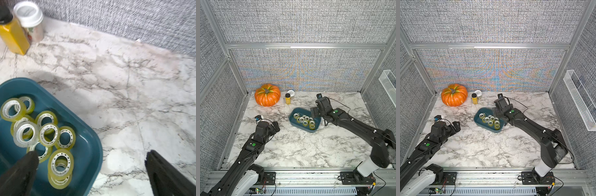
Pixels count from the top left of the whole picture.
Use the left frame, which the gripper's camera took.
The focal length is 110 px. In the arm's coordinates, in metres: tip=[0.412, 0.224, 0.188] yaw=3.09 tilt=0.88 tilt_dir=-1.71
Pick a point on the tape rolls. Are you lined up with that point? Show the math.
Tape rolls: pixel (49, 134)
Going straight down, the gripper lands at: (84, 152)
Gap right in the picture ≈ -0.082 m
Gap up in the picture ≈ 0.035 m
Picture right, in the arm's axes = (cos(yaw), sin(yaw)) = (cos(3.09), sin(3.09)) = (-0.999, 0.052)
Picture up, in the arm's axes = (-sin(yaw), cos(yaw)) = (-0.052, -0.999)
Move = gap right × picture right + gap up × picture up = -0.082 × (-0.999, 0.052) + 0.035 × (-0.052, -0.999) = (0.080, -0.039) m
Target = tip + move = (0.412, 0.224) + (0.080, -0.039) = (0.492, 0.185) m
Length of the move = √(0.080² + (-0.039)²) = 0.089 m
Lined up (within 0.02 m)? 0.089 ≥ 0.02, so no
